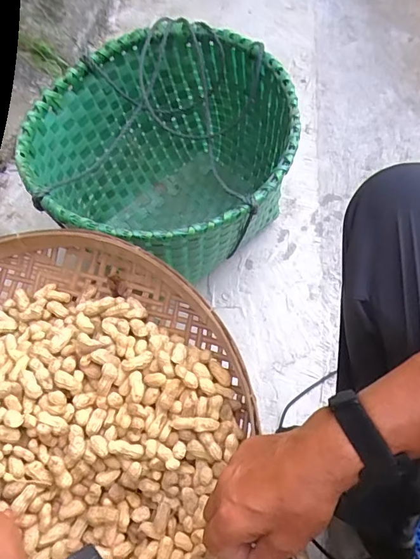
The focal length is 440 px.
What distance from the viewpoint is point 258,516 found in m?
0.321

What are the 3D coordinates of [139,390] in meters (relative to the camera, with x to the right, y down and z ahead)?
(-0.075, 0.119, 0.470)

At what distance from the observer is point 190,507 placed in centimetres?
45.3

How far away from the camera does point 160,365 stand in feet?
1.581

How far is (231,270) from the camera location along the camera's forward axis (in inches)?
35.67

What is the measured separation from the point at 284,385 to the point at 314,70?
831 millimetres

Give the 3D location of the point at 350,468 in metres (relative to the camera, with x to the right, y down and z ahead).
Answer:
(0.095, 0.128, 0.299)

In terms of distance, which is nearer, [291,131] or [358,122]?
[291,131]

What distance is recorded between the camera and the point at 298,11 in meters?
1.253

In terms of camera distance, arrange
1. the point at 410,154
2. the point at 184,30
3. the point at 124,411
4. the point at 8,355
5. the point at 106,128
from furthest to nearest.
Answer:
the point at 410,154 → the point at 106,128 → the point at 184,30 → the point at 8,355 → the point at 124,411

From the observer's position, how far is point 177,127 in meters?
0.970

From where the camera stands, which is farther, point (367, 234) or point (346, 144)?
point (346, 144)

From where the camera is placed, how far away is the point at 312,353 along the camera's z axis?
0.815 m

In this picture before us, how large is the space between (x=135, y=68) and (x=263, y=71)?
0.817 ft

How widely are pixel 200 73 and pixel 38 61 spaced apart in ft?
1.701

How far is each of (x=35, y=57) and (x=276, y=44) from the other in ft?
2.053

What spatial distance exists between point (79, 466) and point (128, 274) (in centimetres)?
23.2

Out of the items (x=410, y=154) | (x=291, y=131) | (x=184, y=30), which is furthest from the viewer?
(x=410, y=154)

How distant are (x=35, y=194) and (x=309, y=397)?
0.561m

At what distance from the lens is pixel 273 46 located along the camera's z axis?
1.185 metres

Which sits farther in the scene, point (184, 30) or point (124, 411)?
point (184, 30)

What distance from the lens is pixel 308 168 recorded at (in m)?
1.019

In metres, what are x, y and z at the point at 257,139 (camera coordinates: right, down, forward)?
(0.098, -0.286, 0.902)
